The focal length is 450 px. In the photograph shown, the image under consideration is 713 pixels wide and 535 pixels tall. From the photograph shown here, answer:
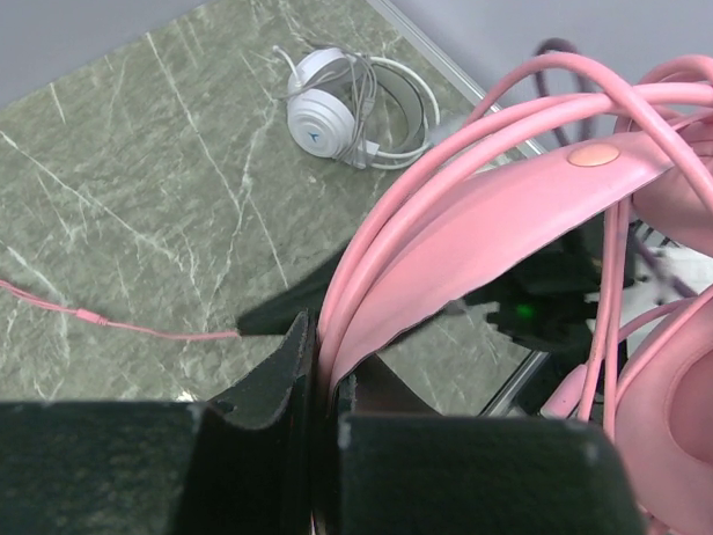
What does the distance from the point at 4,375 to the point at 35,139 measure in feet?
0.971

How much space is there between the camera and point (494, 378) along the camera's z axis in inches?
23.57

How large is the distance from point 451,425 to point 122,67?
2.430 ft

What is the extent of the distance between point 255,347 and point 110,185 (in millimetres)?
279

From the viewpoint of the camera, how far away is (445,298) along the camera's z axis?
9.6 centimetres

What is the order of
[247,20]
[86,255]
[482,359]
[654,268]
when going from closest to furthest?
1. [654,268]
2. [86,255]
3. [482,359]
4. [247,20]

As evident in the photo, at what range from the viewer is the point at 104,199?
1.862ft

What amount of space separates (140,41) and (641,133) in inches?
28.36

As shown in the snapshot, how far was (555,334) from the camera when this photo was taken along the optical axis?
0.343m

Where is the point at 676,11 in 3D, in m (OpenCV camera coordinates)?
(0.372, -0.298, 0.527)

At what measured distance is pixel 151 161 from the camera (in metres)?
0.595

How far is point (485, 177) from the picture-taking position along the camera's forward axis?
112mm

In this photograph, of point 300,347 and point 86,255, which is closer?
point 300,347

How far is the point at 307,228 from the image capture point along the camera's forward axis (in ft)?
1.999

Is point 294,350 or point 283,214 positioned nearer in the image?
point 294,350

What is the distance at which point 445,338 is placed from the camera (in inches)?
23.67

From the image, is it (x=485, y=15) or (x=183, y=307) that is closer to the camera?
(x=183, y=307)

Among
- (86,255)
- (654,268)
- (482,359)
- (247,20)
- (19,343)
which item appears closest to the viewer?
(654,268)

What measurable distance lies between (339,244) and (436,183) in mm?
507

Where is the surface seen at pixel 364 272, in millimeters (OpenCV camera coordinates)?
(2, 1, 107)

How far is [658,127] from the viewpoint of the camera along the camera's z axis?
0.324 feet

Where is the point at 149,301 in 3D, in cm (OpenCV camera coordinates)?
(-24.8, 4.1, 54.1)

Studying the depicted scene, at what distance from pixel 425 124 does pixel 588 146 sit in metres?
0.618
